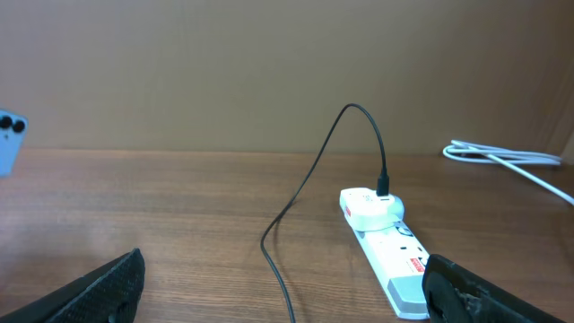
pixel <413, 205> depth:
17.9 in
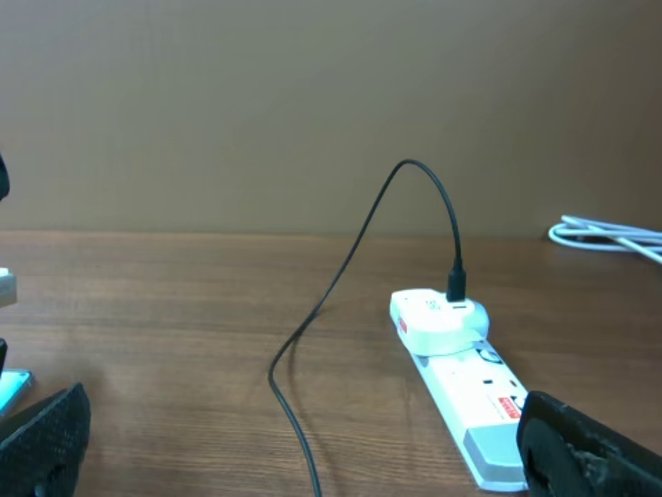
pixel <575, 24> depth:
20.9 in
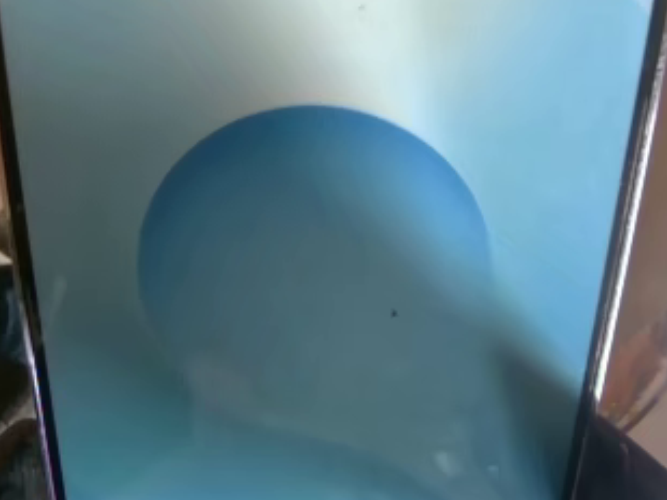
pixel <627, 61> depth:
2.9 in
